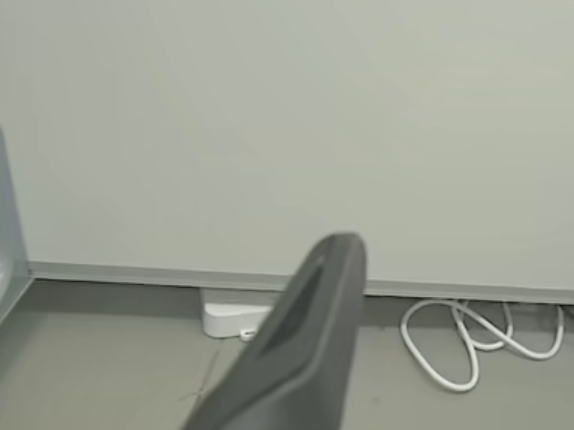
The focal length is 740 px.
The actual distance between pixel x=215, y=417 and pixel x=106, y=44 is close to 68 cm.
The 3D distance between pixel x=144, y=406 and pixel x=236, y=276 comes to 16 cm.
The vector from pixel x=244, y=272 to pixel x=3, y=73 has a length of 29 cm.
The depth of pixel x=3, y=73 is 75 cm.
